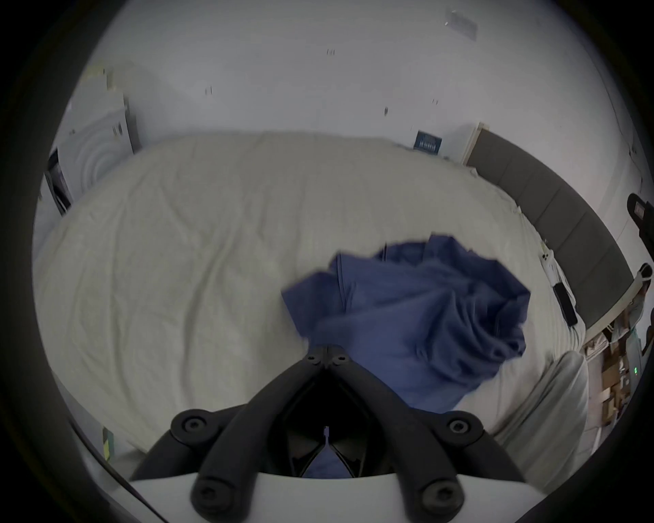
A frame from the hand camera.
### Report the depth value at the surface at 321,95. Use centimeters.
approx. 75.0 cm

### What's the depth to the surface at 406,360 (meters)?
approx. 0.186 m

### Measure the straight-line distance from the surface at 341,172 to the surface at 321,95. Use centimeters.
approx. 67.7 cm

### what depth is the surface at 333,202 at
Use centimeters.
approx. 37.8 cm

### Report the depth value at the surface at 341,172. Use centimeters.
approx. 47.9 cm

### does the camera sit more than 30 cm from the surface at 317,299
no

